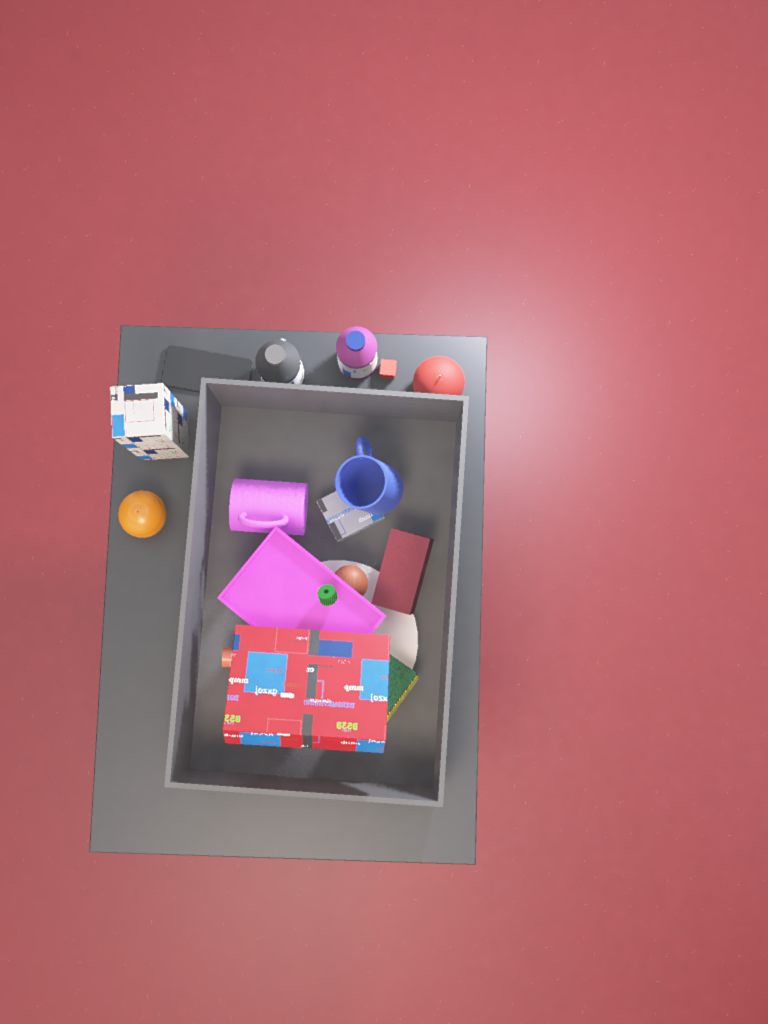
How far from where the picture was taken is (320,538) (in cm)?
182.6

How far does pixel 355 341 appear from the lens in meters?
1.730

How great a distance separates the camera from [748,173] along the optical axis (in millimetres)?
2561

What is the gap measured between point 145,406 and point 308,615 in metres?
0.392

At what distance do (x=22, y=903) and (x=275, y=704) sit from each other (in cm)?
112.5

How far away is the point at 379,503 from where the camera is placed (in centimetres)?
170.5

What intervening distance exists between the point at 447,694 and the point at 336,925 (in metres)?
0.975

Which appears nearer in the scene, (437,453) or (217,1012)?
(437,453)

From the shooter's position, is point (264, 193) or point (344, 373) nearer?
point (344, 373)

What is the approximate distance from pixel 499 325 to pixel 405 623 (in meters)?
0.961

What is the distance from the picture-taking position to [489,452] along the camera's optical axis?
2.487 meters

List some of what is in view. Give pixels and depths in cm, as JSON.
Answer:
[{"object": "cube", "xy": [388, 369], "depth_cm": 183.6}, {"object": "block", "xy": [402, 571], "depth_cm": 176.0}]

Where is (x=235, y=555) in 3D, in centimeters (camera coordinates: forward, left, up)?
(182.2, 24.0, -7.0)

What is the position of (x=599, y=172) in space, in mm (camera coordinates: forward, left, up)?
(2560, -489, 770)

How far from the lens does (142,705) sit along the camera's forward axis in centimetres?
179.8

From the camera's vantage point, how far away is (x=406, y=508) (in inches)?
72.10

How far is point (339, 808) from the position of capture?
1780 mm
